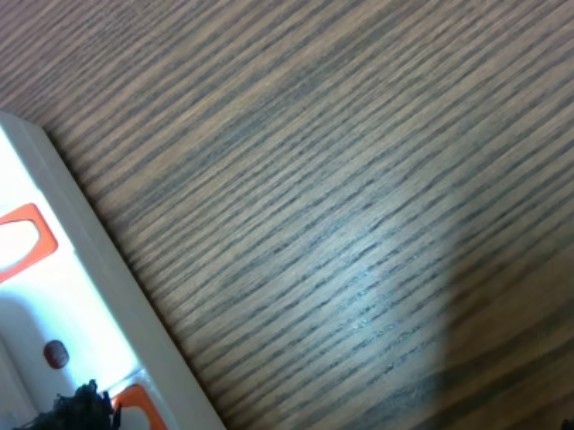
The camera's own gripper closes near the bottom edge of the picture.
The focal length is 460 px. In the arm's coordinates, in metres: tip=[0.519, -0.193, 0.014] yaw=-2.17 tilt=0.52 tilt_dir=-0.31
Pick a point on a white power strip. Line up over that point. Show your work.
White power strip: at (7, 246)
Where the gripper would land: (365, 394)
Offset right in the image ≈ -0.087 m
Offset up in the image ≈ 0.036 m
Image right, in the arm's axes = (cos(yaw), sin(yaw)) = (cos(-2.17), sin(-2.17)) = (-0.564, -0.826)
Image up, in the arm's axes = (-sin(yaw), cos(yaw)) = (0.826, -0.564)
Move = offset right × image right + offset up × image up = -0.087 × (-0.564, -0.826) + 0.036 × (0.826, -0.564) = (0.079, 0.052) m
New position = tip + move = (0.519, -0.193) + (0.079, 0.052) = (0.598, -0.141) m
Length of the move = √(0.079² + 0.052²) = 0.095 m
Lined up already (within 0.02 m)? 0.095 ≥ 0.02, so no
